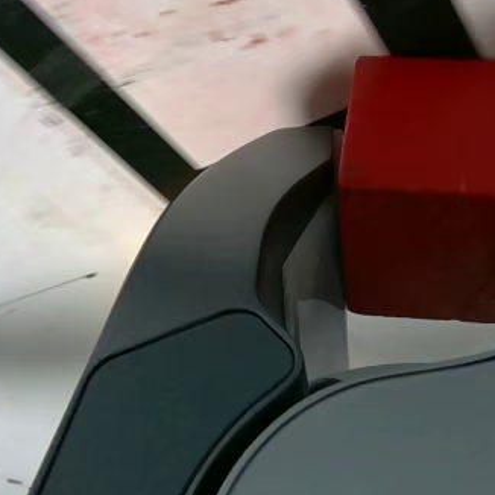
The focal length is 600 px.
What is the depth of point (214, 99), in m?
0.141
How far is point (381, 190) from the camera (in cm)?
9.7
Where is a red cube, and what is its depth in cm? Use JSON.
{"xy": [456, 184], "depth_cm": 9.6}
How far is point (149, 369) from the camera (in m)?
0.071
